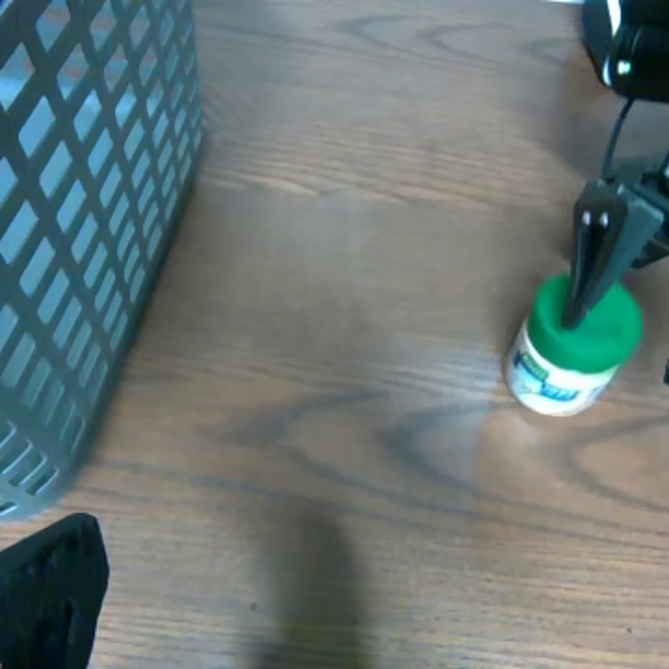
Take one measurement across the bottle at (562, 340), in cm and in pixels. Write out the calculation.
Actual size ≈ 5.9 cm
Edges: (525, 323), (617, 367)
Size in pixels = √((617 - 525)² + (367 - 323)²) = 102 px
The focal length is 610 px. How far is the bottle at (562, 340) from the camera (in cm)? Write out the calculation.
Depth = focal length · actual size / size in pixels = 610 · 5.9 / 102 = 35.3 cm
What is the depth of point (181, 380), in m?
0.41
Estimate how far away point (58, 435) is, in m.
0.31
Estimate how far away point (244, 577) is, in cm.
35.5
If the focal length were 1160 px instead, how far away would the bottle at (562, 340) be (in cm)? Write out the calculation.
Depth = focal length · actual size / size in pixels = 1160 · 5.9 / 102 = 67.1 cm
